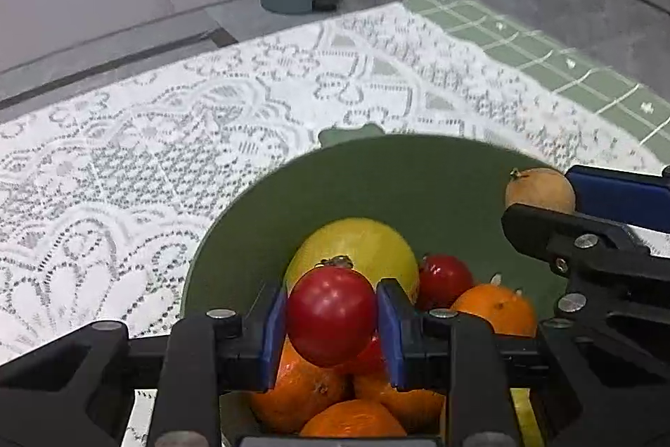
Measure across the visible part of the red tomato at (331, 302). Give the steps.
Actual size ≈ 2.9 cm
Endpoints: (331, 265), (331, 367)
Size in pixels = 367 - 265 = 102 px
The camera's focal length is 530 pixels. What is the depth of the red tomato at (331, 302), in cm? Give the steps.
Distance from the camera = focal length × actual size / size in pixels = 530 × 2.9 / 102 = 15.1 cm
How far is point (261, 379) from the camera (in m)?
0.102
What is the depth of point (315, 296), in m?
0.142
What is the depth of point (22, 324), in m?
0.260
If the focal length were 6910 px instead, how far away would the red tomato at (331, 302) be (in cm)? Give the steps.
Distance from the camera = focal length × actual size / size in pixels = 6910 × 2.9 / 102 = 196.5 cm
